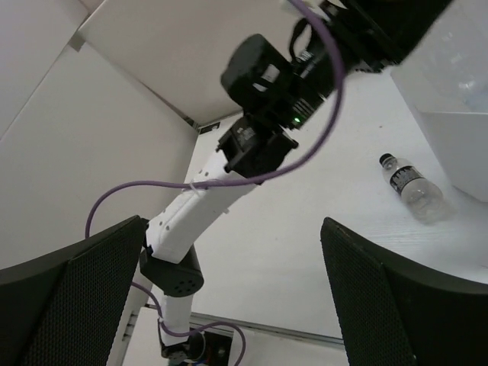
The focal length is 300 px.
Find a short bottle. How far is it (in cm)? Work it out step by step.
Position in the image: (412, 185)
Endpoints: (387, 153), (440, 219)
Apparent size = sqrt((440 - 387)^2 + (219 - 153)^2) = 85 px
Physical size ≈ 17.0 cm
Depth = focal length * physical size / apparent size = 300 * 17.0 / 85 = 60.0 cm
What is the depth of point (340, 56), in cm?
32.1
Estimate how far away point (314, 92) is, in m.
0.34
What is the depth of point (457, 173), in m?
0.48
